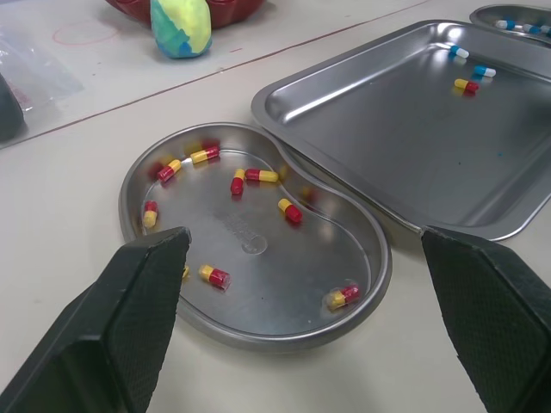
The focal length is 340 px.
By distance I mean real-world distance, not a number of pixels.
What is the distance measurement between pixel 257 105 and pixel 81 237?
0.508 feet

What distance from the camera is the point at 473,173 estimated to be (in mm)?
239

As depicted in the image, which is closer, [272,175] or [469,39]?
[272,175]

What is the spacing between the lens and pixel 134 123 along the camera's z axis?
0.938ft

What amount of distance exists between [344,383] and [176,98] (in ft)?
0.902

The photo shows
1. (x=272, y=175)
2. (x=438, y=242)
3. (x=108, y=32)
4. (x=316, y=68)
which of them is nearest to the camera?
(x=438, y=242)

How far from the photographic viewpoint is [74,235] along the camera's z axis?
200mm

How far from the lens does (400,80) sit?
0.338m

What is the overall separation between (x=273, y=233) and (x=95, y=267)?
10.2cm

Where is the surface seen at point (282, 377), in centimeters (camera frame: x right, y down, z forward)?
(0.2, 7.2, 14.4)

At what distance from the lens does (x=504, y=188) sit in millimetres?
226

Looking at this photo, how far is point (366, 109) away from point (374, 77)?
6.4cm

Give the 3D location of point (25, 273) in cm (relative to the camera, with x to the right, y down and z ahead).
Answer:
(-13.7, 3.5, 18.1)

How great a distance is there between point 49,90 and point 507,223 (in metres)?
0.390

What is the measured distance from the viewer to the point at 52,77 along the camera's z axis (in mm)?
340

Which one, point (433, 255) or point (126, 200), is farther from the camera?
point (126, 200)

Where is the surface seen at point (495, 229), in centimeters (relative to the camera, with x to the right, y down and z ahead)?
(11.6, 1.1, 17.8)

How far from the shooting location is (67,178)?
238 millimetres

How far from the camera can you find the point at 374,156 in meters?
0.256

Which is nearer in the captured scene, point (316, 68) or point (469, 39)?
point (316, 68)

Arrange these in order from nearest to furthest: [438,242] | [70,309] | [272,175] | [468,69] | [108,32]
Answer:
[70,309] → [438,242] → [272,175] → [468,69] → [108,32]

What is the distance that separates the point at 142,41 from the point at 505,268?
456 mm

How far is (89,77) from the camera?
1.143ft
